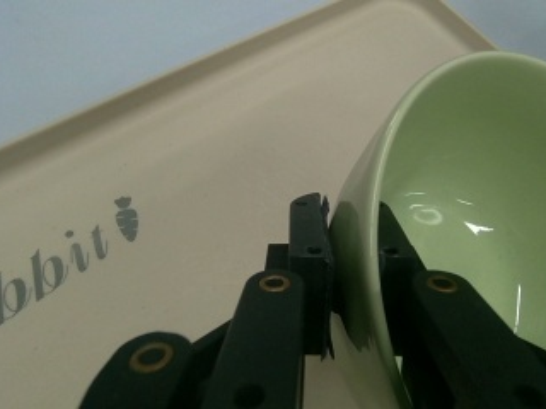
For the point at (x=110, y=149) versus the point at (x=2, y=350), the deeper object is the point at (x=110, y=149).
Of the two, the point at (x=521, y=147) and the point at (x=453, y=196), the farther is the point at (x=453, y=196).
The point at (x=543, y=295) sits 126 mm from the camera.
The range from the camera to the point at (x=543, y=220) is 119 mm.
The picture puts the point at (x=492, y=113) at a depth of 96 mm.
